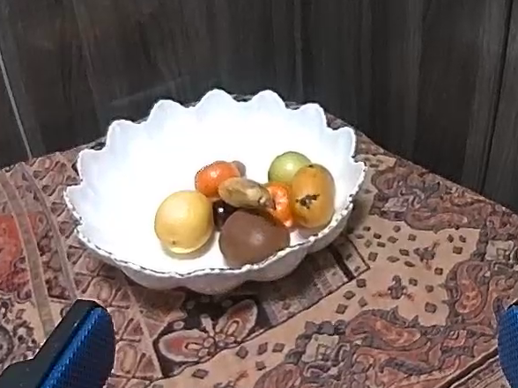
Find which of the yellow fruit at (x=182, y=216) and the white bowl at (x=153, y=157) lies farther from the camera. white bowl
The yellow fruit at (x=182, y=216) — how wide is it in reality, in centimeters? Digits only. 5.3
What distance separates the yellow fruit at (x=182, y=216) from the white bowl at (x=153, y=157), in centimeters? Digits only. 14.1
